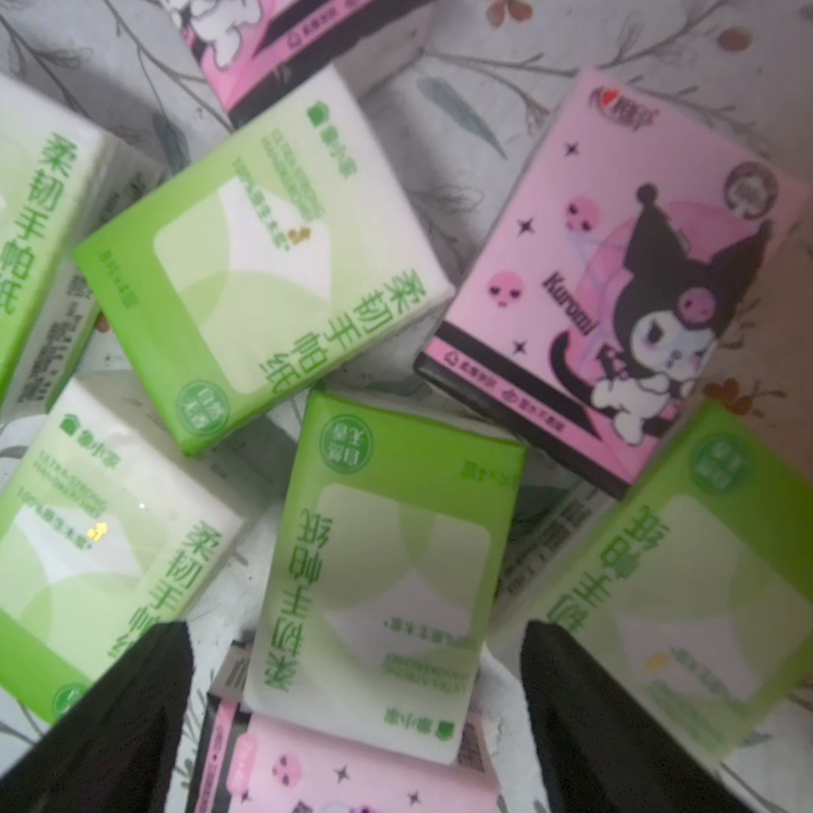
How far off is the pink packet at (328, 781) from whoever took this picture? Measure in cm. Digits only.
11.1
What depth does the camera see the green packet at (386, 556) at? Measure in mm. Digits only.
106
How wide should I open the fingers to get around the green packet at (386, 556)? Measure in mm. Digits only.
50
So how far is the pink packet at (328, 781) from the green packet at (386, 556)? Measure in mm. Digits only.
54
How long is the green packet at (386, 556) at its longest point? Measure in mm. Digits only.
74
